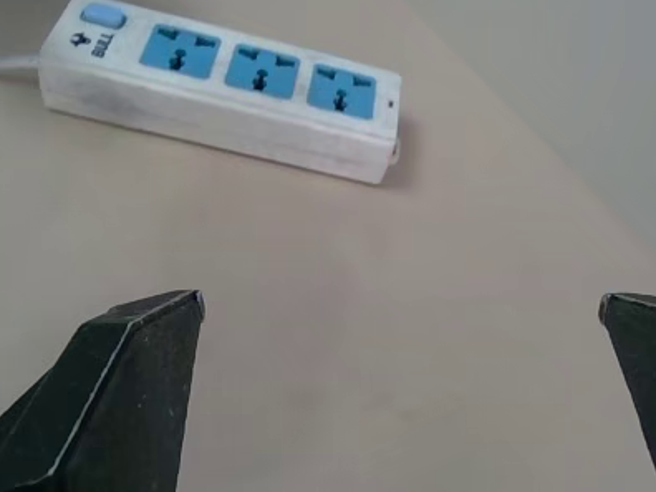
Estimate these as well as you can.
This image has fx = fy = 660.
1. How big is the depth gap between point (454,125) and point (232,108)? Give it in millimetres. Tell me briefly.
It's 72 mm farther away.
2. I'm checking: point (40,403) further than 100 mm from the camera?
No.
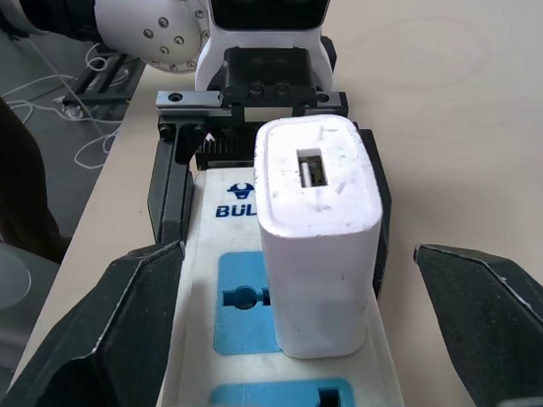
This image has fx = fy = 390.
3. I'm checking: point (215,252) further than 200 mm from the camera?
No.
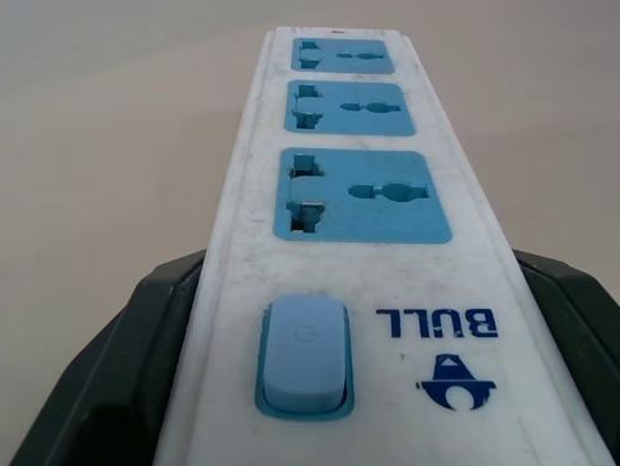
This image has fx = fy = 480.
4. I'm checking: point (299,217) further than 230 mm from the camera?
No.
